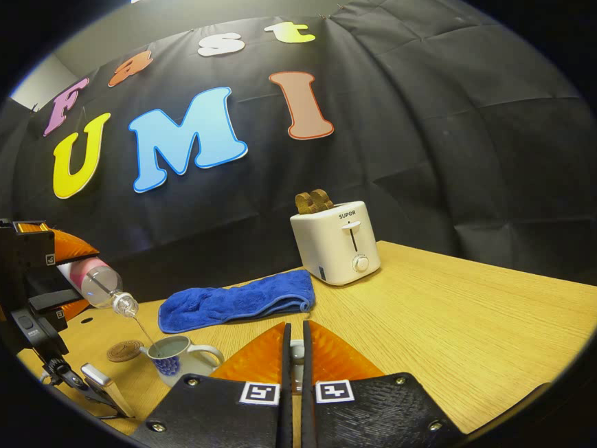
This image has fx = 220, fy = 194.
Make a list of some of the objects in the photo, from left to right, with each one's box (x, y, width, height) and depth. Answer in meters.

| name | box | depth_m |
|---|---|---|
| blue letter M | [129, 87, 119, 105] | 0.556 |
| blue and white mug | [140, 335, 85, 52] | 0.155 |
| blue towel | [158, 270, 157, 63] | 0.363 |
| white toaster | [290, 201, 91, 84] | 0.393 |

